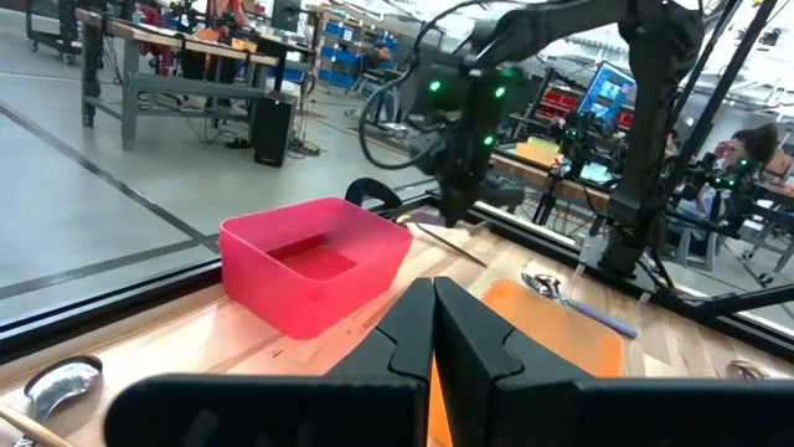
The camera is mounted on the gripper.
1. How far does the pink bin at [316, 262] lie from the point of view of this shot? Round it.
Maybe 47cm.
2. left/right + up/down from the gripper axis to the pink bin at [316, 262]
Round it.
The gripper should go 11cm left and 15cm down.
